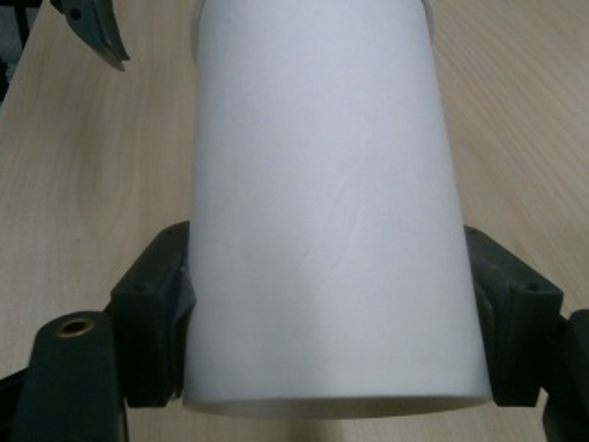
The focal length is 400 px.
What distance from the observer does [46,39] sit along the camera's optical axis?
0.26 meters

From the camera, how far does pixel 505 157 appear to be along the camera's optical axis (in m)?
0.24

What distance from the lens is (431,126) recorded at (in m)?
0.08

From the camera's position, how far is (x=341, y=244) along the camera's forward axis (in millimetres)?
65

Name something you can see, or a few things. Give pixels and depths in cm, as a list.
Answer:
- white cup (334,201): 6.7 cm

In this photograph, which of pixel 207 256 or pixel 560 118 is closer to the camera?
pixel 207 256

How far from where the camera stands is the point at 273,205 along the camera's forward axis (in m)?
0.07

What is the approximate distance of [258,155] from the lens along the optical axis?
71mm

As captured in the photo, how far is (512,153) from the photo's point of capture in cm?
24.2

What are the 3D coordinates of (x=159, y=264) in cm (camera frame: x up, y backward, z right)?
(-0.8, -7.4, -2.5)

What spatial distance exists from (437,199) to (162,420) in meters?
0.12

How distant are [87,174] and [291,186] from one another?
164mm

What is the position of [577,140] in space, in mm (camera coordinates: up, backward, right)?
(51, -257, 178)

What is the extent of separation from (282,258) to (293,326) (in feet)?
0.04

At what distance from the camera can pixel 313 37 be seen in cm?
7.6

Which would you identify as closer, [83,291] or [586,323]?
[586,323]

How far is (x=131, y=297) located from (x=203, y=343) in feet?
0.05
